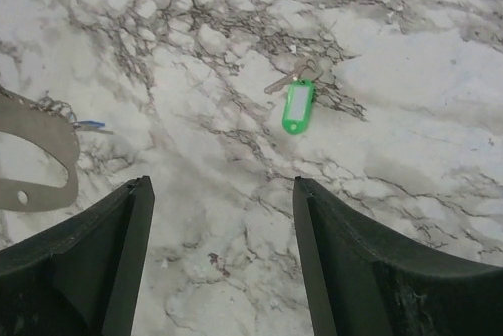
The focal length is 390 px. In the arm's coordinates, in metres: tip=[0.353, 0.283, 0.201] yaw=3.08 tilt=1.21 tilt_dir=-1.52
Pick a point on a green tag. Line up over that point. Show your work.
Green tag: at (299, 99)
Where the gripper would land: (298, 229)
Gap right in the image ≈ 0.009 m
Gap up in the image ≈ 0.108 m
Image right, in the arm's axes = (cos(yaw), sin(yaw)) = (cos(3.08), sin(3.08)) = (-0.998, 0.062)
Image up, in the arm's axes = (-sin(yaw), cos(yaw)) = (-0.062, -0.998)
Move = gap right * image right + gap up * image up = 0.009 * (-0.998, 0.062) + 0.108 * (-0.062, -0.998) = (-0.016, -0.107) m
Target = tip + move = (0.353, 0.283) + (-0.016, -0.107) = (0.337, 0.176) m
Distance to move = sqrt((-0.016)^2 + (-0.107)^2) = 0.108 m
Lined up to begin with (within 0.02 m)? 0.108 >= 0.02, so no
